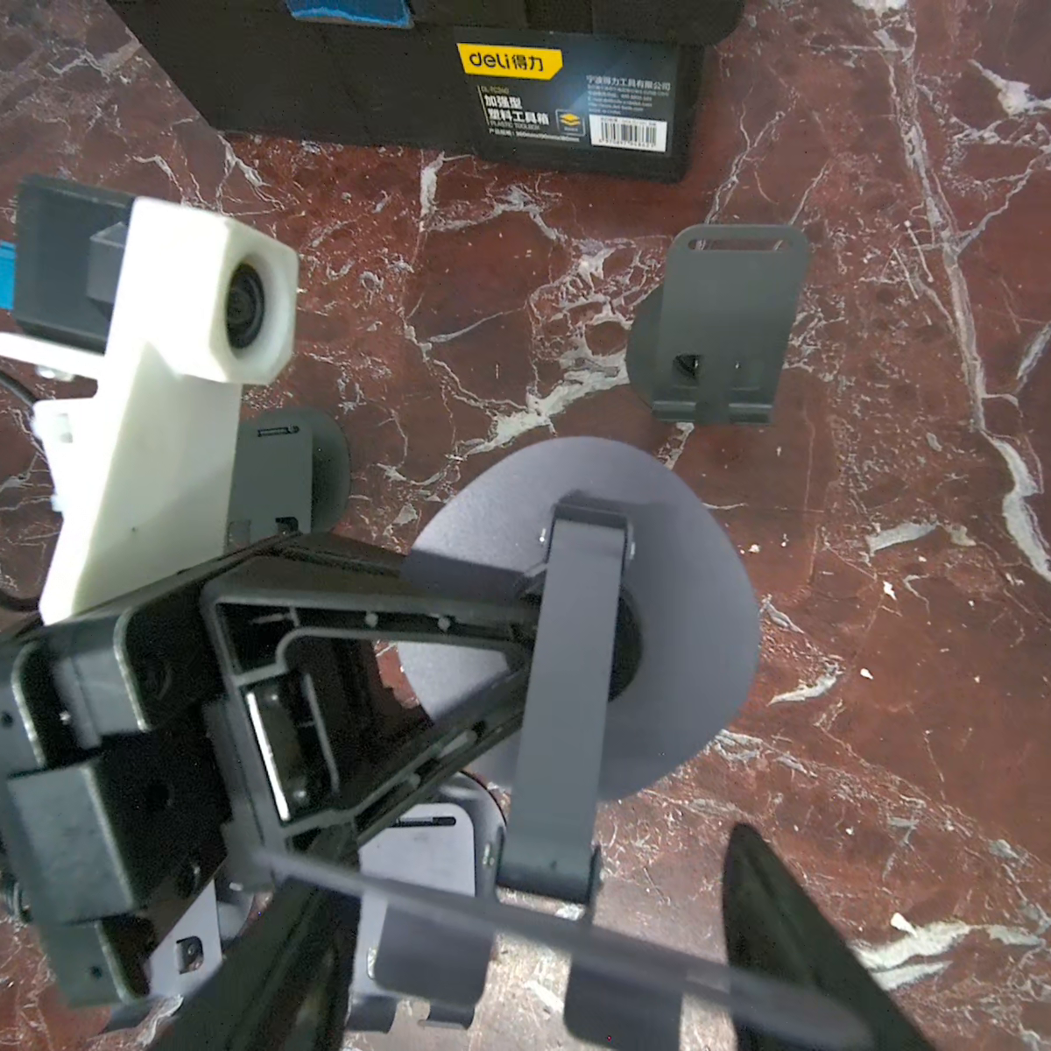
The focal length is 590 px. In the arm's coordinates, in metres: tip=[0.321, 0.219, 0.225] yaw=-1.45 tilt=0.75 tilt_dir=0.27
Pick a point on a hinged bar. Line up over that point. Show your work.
Hinged bar: at (567, 693)
Spot straight below the gripper: (546, 843)
Gap right in the image ~ 0.004 m
Gap up in the image ~ 0.024 m
Image right, in the arm's axes = (cos(yaw), sin(yaw)) = (cos(-1.45), sin(-1.45)) = (0.121, -0.993)
Image up, in the arm's axes = (-sin(yaw), cos(yaw)) = (0.993, 0.121)
Move = gap right * image right + gap up * image up = 0.004 * (0.121, -0.993) + 0.024 * (0.993, 0.121) = (0.024, -0.001) m
New position = tip + move = (0.321, 0.219) + (0.024, -0.001) = (0.345, 0.218) m
Length of the move = sqrt(0.024**2 + (-0.001)**2) = 0.024 m
Lined up to begin with (within 0.02 m)? 0.024 >= 0.02, so no
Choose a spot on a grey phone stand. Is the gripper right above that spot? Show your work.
Grey phone stand: at (694, 591)
Spot straight below the gripper: (546, 843)
Gap right in the image ~ 0.031 m
Gap up in the image ~ 0.046 m
Image right, in the arm's axes = (cos(yaw), sin(yaw)) = (cos(-1.45), sin(-1.45)) = (0.121, -0.993)
Image up, in the arm's axes = (-sin(yaw), cos(yaw)) = (0.993, 0.121)
Move = gap right * image right + gap up * image up = 0.031 * (0.121, -0.993) + 0.046 * (0.993, 0.121) = (0.049, -0.025) m
New position = tip + move = (0.321, 0.219) + (0.049, -0.025) = (0.370, 0.194) m
Length of the move = sqrt(0.049**2 + (-0.025)**2) = 0.055 m
Lined up (within 0.02 m)? 0.055 >= 0.02, so no
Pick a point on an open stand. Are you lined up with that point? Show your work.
Open stand: at (717, 327)
Spot straight below the gripper: (546, 843)
Gap right in the image ~ 0.062 m
Gap up in the image ~ 0.176 m
Image right, in the arm's axes = (cos(yaw), sin(yaw)) = (cos(-1.45), sin(-1.45)) = (0.121, -0.993)
Image up, in the arm's axes = (-sin(yaw), cos(yaw)) = (0.993, 0.121)
Move = gap right * image right + gap up * image up = 0.062 * (0.121, -0.993) + 0.176 * (0.993, 0.121) = (0.182, -0.040) m
New position = tip + move = (0.321, 0.219) + (0.182, -0.040) = (0.503, 0.179) m
Length of the move = sqrt(0.182**2 + (-0.040)**2) = 0.186 m
Lined up (within 0.02 m)? 0.186 >= 0.02, so no
